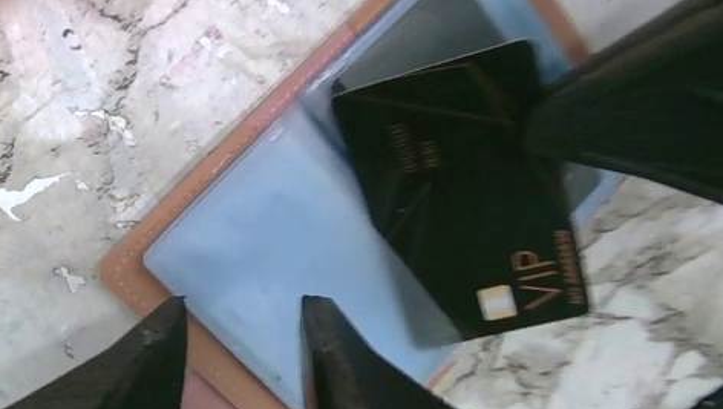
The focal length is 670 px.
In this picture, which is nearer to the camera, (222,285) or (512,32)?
(222,285)

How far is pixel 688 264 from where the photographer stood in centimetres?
26.3

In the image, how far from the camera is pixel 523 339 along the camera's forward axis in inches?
9.21

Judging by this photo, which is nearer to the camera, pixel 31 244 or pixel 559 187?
pixel 31 244

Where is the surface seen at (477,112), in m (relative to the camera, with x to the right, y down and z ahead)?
(0.029, -0.024, 0.178)

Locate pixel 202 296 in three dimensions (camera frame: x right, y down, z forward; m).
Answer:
(-0.045, 0.026, 0.185)

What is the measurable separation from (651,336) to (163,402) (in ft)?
0.651

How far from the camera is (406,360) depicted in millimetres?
210

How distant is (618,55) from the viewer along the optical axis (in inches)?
6.41

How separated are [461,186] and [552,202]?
0.081ft

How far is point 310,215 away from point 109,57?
0.070 m

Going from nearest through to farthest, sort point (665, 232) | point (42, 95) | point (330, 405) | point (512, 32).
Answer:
point (330, 405) < point (42, 95) < point (512, 32) < point (665, 232)

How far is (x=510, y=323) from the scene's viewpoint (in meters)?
0.207

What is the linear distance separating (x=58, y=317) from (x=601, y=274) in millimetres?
183

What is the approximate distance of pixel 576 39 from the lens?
0.233 m

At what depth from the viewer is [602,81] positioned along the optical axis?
160 millimetres

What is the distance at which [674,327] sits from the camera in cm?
26.3

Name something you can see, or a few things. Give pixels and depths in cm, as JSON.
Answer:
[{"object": "card holder", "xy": [264, 250], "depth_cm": 19.0}, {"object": "dark card", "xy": [461, 196], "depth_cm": 18.8}]
